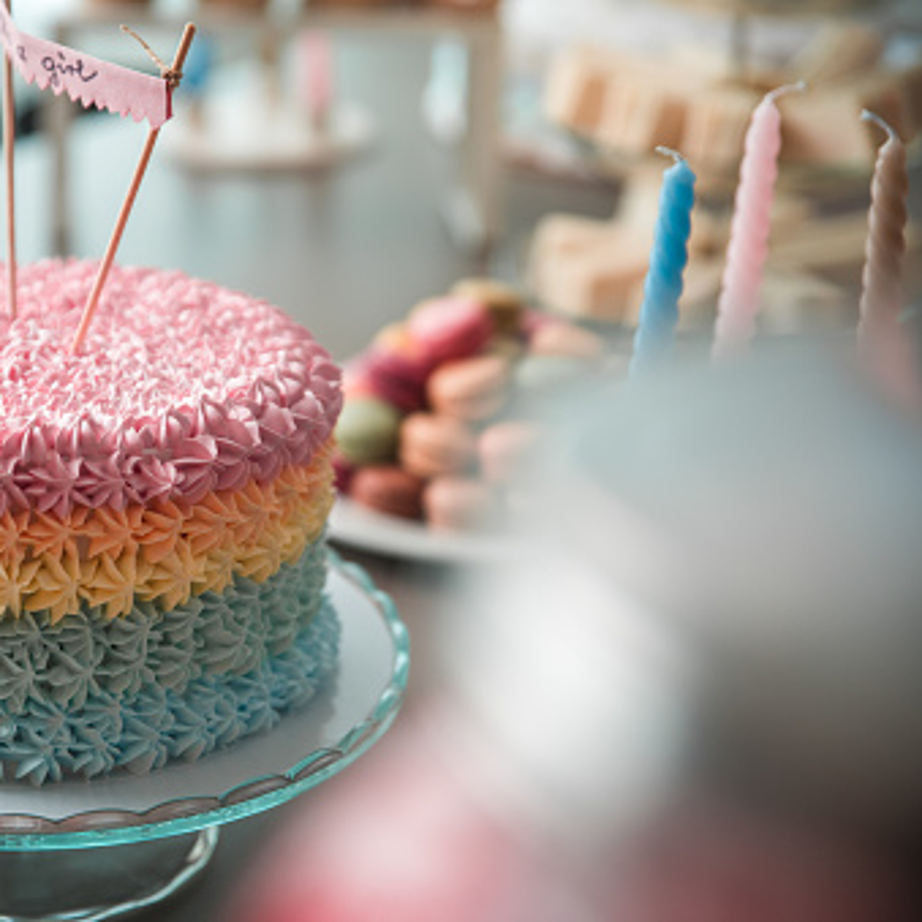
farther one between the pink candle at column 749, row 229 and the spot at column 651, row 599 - The pink candle at column 749, row 229
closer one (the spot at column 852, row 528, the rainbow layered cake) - The spot at column 852, row 528
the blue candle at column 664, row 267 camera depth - 915 mm
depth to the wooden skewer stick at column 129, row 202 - 916 mm
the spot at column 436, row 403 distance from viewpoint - 1252 mm
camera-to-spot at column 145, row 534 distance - 882 mm
